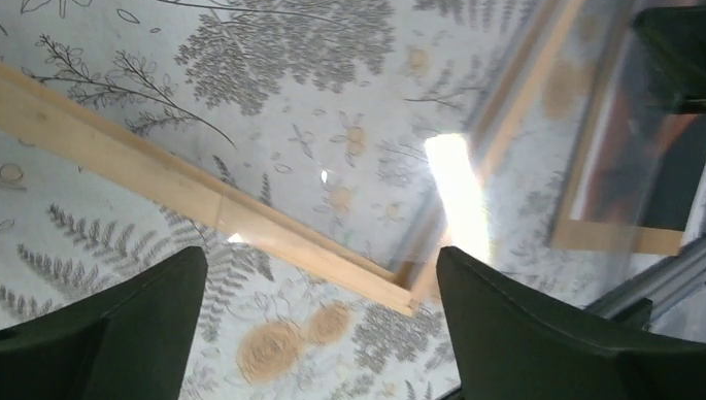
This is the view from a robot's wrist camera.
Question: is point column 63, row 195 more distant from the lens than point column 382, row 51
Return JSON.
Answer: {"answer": false}

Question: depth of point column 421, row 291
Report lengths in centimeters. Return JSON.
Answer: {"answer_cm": 28.9}

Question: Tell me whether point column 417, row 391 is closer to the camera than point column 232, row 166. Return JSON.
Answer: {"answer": false}

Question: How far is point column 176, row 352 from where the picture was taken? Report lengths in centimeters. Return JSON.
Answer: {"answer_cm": 11.7}

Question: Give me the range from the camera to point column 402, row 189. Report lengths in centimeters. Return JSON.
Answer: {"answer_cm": 28.4}

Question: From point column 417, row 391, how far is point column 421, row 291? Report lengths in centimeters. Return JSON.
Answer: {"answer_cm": 11.0}

